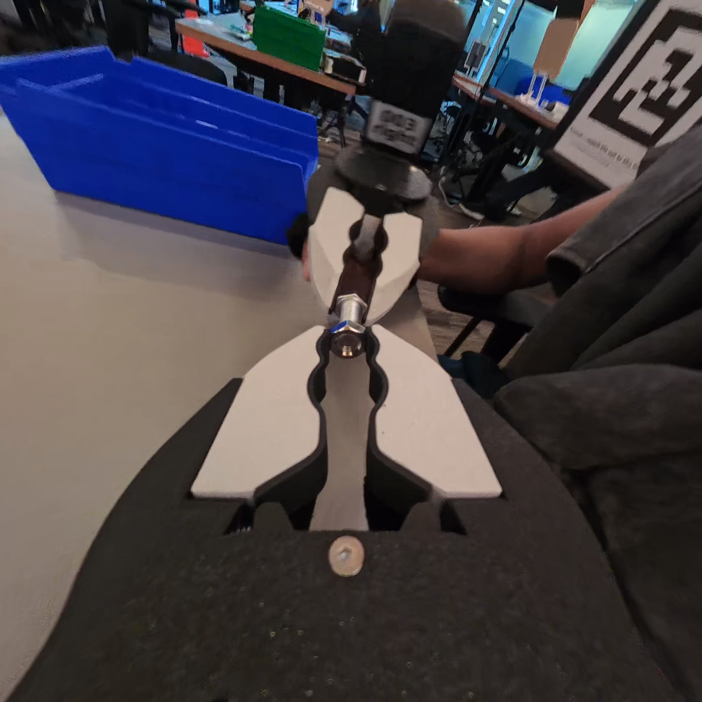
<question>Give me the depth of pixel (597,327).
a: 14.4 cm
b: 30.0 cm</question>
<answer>b</answer>
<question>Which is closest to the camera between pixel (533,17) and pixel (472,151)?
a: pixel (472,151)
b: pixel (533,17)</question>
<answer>b</answer>
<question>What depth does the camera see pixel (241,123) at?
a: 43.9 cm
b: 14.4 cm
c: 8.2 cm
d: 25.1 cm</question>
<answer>a</answer>
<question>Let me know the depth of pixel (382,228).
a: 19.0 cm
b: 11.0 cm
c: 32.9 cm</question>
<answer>a</answer>
